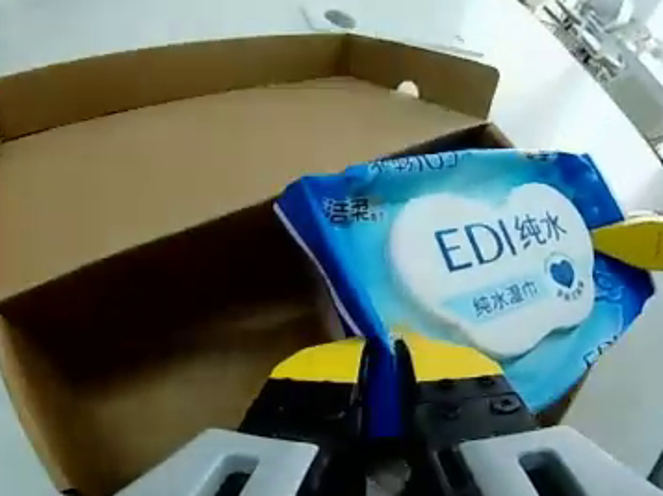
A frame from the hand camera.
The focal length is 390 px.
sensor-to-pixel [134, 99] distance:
23.1 centimeters
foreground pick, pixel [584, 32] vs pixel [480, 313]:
pixel [480, 313]
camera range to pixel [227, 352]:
20.6 centimeters
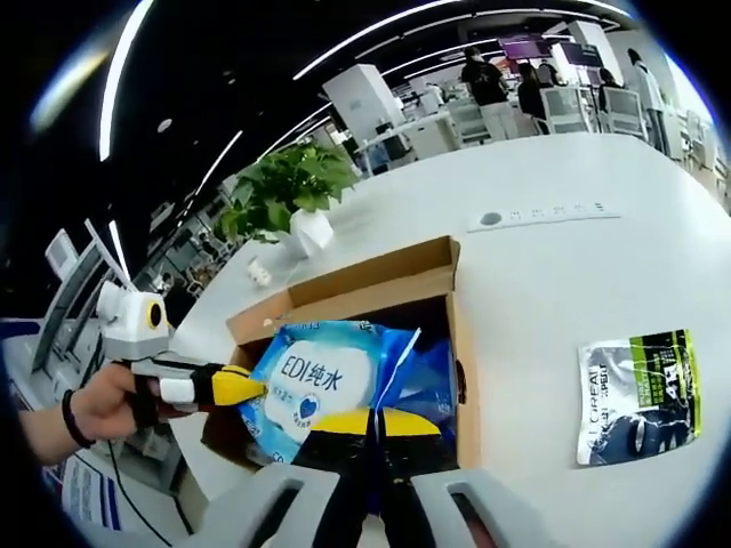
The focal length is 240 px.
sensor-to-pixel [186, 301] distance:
210.5 centimeters
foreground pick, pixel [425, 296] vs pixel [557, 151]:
pixel [425, 296]
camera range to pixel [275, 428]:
14.0 centimeters
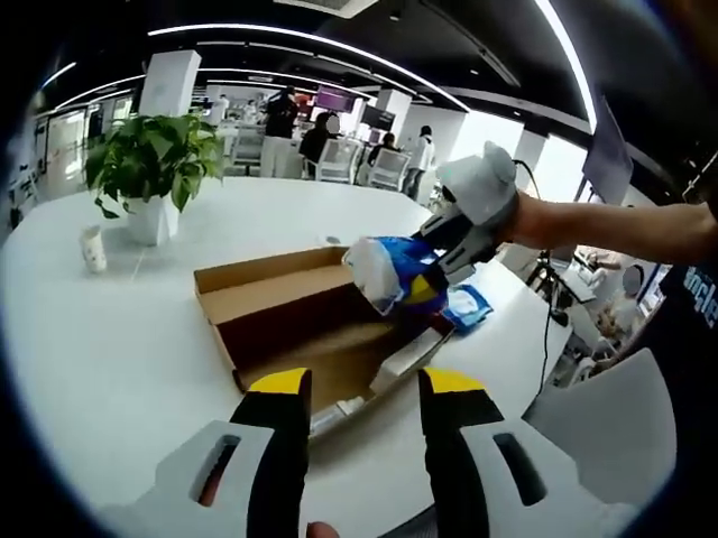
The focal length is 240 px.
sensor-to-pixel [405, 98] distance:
555.7 centimeters
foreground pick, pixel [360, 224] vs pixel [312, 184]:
pixel [360, 224]
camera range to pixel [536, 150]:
360.1 centimeters
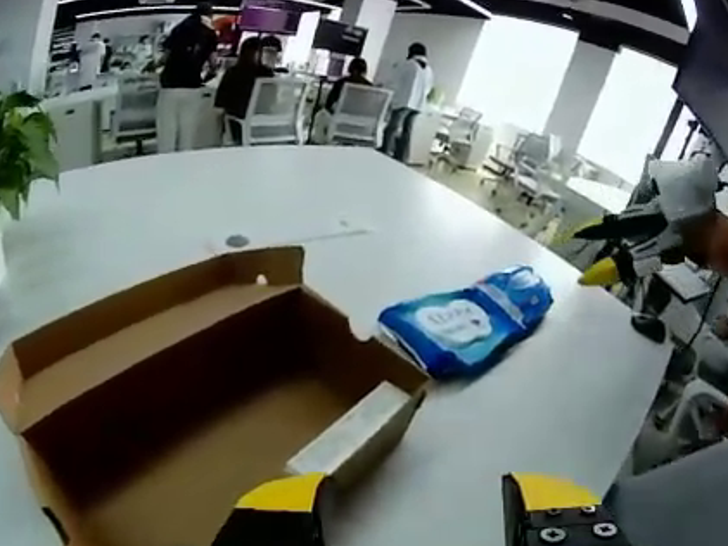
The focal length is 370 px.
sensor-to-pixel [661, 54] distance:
289.0 centimeters
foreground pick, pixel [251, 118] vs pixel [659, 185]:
pixel [659, 185]
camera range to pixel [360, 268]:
56.8 centimeters
